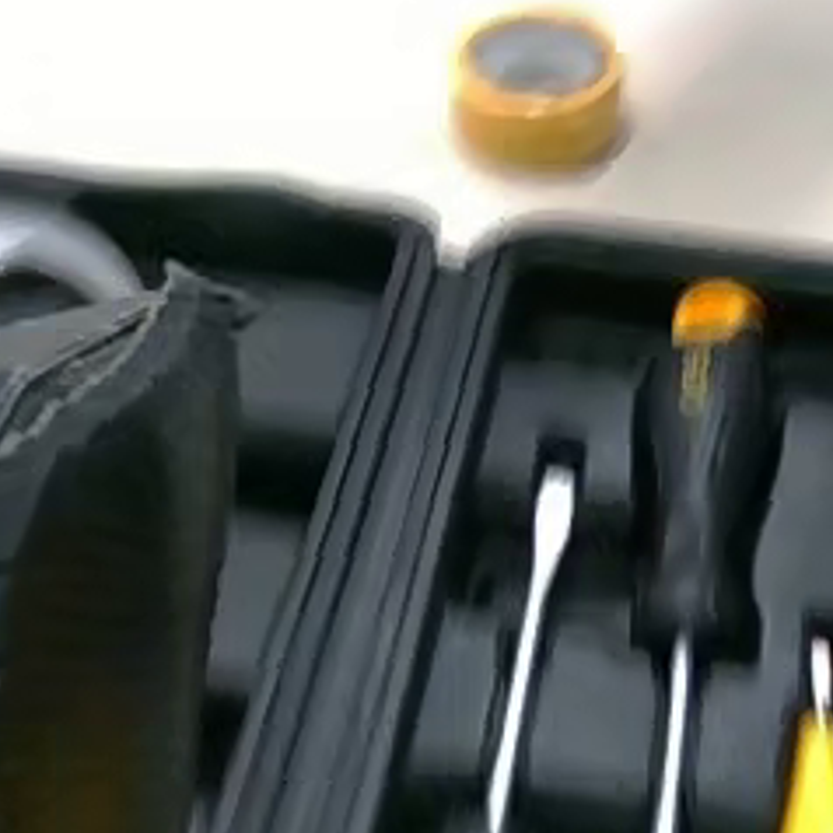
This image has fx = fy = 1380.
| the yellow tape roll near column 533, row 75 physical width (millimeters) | 46 |
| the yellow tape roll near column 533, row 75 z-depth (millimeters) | 393 |
